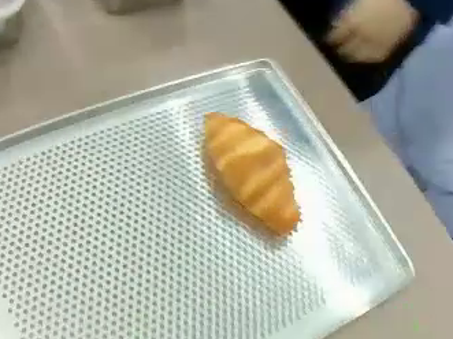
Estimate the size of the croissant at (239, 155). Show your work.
Actual size ≈ 12.5 cm
Edge pixels: (206, 126), (299, 209)
Apparent size = √((299 - 206)² + (209 - 126)²) = 125 px
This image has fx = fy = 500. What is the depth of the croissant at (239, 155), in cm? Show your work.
Depth = focal length × actual size / apparent size = 500 × 12.5 / 125 = 50.0 cm
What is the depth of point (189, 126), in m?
0.515
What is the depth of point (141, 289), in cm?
43.1
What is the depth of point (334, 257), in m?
0.503
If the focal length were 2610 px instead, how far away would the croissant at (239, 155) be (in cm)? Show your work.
Depth = focal length × actual size / apparent size = 2610 × 12.5 / 125 = 261.0 cm
